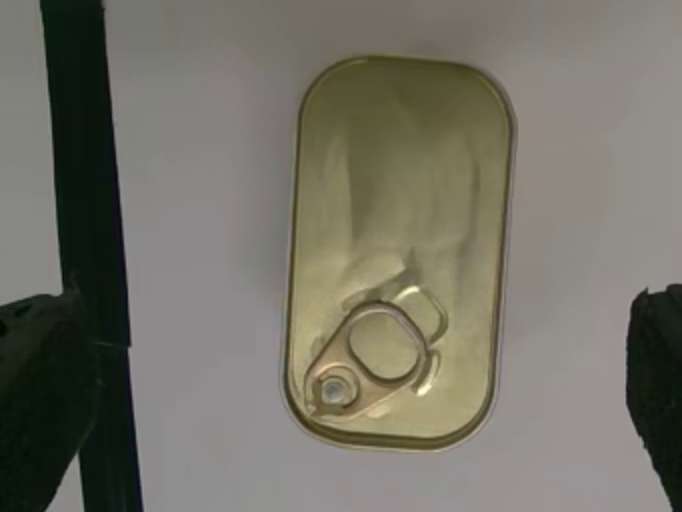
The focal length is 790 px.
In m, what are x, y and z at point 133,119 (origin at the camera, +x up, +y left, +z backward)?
(0.043, 0.064, -0.252)

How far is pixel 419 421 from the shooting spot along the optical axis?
0.666ft

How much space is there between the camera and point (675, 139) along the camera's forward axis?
0.24 meters

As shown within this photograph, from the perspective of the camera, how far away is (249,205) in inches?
9.87

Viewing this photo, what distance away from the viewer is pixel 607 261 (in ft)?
0.80

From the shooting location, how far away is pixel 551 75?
0.24 metres

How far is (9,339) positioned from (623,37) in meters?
0.21

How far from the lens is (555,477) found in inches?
9.77

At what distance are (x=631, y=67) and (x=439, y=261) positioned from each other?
0.325ft

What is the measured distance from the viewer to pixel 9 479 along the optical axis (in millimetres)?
94

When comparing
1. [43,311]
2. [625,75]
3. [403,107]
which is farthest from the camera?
[625,75]

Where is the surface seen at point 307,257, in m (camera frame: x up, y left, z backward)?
(0.000, 0.008, -0.203)

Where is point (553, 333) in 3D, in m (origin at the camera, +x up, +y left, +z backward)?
(-0.025, -0.068, -0.246)

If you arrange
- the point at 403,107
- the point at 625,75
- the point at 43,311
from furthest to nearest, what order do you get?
the point at 625,75, the point at 403,107, the point at 43,311

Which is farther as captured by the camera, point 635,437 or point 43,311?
point 635,437

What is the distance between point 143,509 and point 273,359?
0.209 ft

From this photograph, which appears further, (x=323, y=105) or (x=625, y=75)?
(x=625, y=75)

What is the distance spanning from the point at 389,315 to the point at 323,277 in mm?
20

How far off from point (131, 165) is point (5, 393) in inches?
6.60

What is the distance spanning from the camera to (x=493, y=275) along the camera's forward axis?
0.20 metres

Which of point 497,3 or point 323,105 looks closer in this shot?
point 323,105

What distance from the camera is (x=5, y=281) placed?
0.26 metres

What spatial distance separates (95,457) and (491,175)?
0.15m
